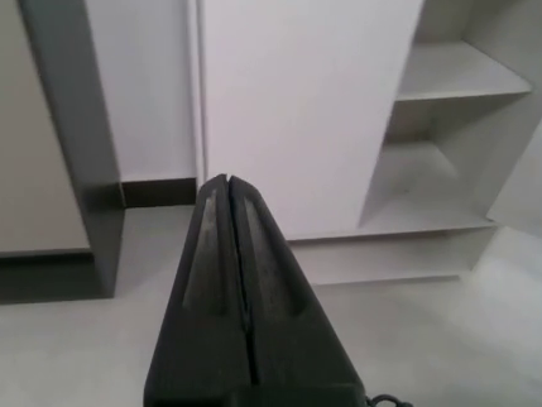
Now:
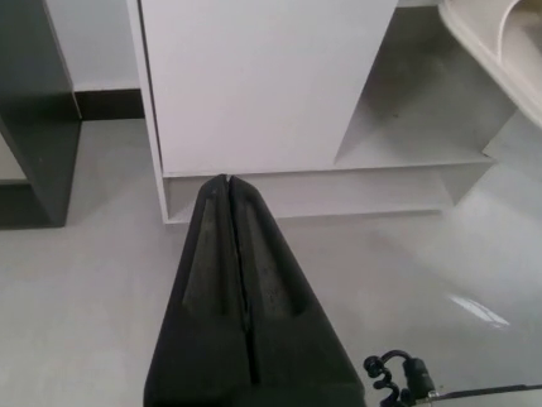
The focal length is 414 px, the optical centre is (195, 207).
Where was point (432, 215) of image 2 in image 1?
[452, 281]
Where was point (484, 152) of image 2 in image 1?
[488, 216]
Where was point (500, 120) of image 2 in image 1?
[497, 189]
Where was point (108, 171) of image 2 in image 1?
[151, 249]
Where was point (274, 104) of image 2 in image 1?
[304, 176]
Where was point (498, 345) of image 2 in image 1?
[540, 402]
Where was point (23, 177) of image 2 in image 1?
[86, 246]
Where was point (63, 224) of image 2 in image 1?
[112, 295]
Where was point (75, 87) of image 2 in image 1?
[122, 178]
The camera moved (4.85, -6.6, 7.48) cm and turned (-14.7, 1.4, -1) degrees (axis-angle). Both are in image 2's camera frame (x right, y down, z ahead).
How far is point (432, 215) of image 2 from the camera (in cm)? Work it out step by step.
Same point in image 1: (452, 281)
Lens distortion: small
Without the rotation = (452, 281) rotated by (14.7, -1.4, 1) degrees = (434, 178)
Disparity in y = 178 - 215 = -37 px
Pixels from centre = 178 - 207 = -29 px
Depth = (focal length * move down - pixels from centre * move ahead) / disparity = (414 * (-6.6) - (-29) * 7.48) / (-37) = (-2732.4 - (-216.92)) / (-37) = -2515.48 / (-37) = 68.0 cm
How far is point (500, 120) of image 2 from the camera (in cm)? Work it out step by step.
Same point in image 1: (497, 189)
Lens distortion: small
Without the rotation = (497, 189) rotated by (14.7, -1.4, 1) degrees = (496, 86)
Disparity in y = 86 - 120 = -34 px
Pixels from centre = 86 - 207 = -121 px
Depth = (focal length * move down - pixels from centre * move ahead) / disparity = (414 * (-6.6) - (-121) * 7.48) / (-34) = (-2732.4 - (-905.08)) / (-34) = -1827.32 / (-34) = 53.7 cm
